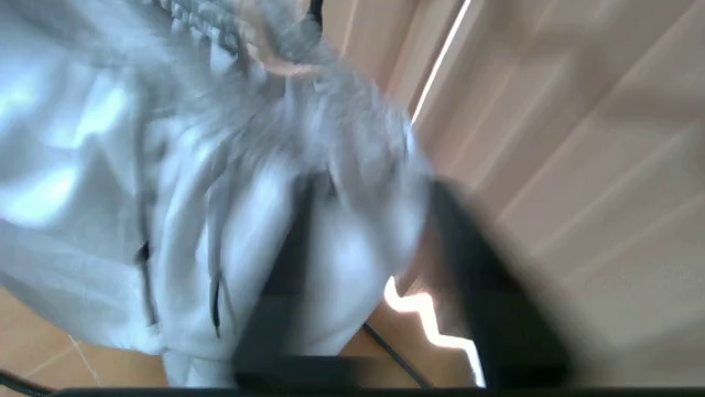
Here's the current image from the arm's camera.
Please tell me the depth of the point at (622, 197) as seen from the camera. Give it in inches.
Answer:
24.8 in
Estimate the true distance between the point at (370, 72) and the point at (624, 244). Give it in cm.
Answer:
60.3 cm
